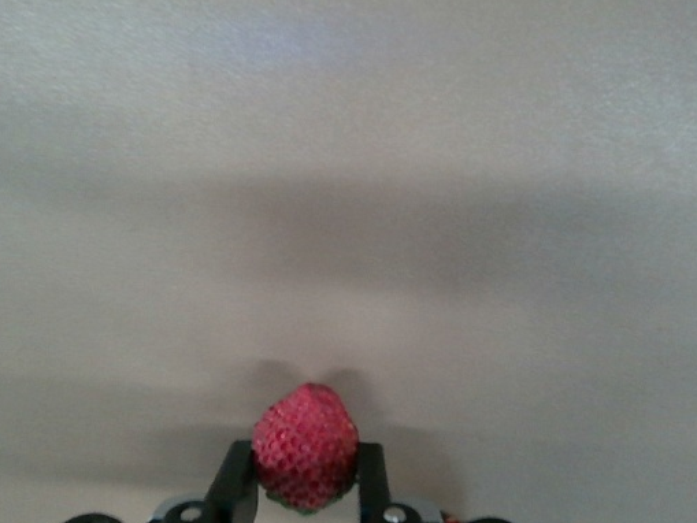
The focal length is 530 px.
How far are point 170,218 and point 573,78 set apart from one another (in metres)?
0.117

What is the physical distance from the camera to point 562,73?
14.4cm

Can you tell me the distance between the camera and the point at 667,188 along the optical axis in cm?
15.3

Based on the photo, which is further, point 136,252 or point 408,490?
point 408,490

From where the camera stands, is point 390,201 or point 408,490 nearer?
point 390,201

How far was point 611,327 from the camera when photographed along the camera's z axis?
0.162m

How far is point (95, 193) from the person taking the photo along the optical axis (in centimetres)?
14.6

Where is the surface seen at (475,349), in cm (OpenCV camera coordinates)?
(3.9, 2.7, 16.2)

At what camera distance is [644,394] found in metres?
0.168

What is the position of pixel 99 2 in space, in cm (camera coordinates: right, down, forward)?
(-6.3, -6.6, 13.5)

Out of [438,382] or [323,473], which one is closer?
[323,473]

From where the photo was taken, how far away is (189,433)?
0.538 feet

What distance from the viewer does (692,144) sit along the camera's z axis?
5.91 inches

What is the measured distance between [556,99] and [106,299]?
0.139 m

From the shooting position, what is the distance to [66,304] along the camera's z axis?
6.02 inches

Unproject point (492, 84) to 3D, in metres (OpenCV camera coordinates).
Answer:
(0.039, -0.048, 0.144)

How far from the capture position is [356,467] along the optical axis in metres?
0.148

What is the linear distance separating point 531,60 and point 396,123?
0.130ft

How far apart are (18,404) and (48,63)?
0.331ft

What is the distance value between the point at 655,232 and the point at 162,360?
5.95 inches

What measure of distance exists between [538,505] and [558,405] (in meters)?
0.038
